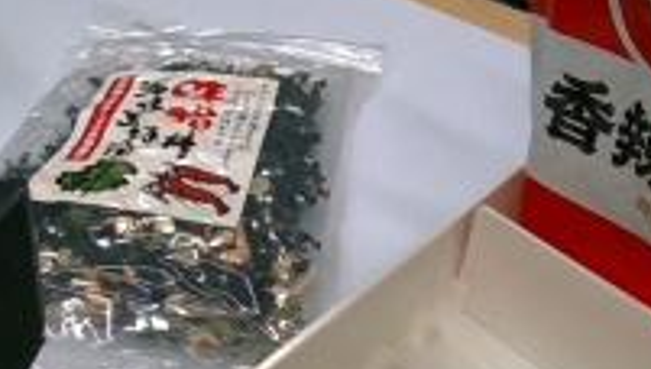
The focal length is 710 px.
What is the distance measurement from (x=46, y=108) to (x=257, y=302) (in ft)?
0.60

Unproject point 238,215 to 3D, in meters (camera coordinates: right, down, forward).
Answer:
(-0.039, 0.013, 0.309)

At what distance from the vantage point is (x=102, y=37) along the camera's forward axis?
1.489 feet

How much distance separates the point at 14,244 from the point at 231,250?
218 mm

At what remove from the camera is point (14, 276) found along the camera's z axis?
79 mm

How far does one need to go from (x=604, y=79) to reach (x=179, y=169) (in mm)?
187

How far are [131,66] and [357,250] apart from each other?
181 millimetres

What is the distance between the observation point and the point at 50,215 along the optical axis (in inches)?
11.88

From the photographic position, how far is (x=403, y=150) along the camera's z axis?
388 millimetres

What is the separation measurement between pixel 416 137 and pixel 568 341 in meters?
0.16

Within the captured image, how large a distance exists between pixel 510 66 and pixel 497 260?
0.711 ft

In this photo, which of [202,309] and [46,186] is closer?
[202,309]

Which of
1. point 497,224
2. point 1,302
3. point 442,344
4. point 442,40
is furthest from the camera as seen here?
point 442,40

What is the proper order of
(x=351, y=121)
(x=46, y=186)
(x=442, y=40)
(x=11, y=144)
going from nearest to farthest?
(x=46, y=186) → (x=11, y=144) → (x=351, y=121) → (x=442, y=40)

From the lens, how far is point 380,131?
398 millimetres

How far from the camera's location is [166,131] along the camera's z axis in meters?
0.35

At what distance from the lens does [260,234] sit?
305mm

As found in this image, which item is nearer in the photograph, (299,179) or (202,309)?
(202,309)

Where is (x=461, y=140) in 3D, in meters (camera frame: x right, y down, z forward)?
(0.075, -0.025, 0.394)

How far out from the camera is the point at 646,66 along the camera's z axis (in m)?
0.22

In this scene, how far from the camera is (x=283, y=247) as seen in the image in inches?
11.95

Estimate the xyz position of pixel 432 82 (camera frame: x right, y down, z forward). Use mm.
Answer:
(65, -63, 436)

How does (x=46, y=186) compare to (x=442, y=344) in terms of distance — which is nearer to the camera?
(x=442, y=344)
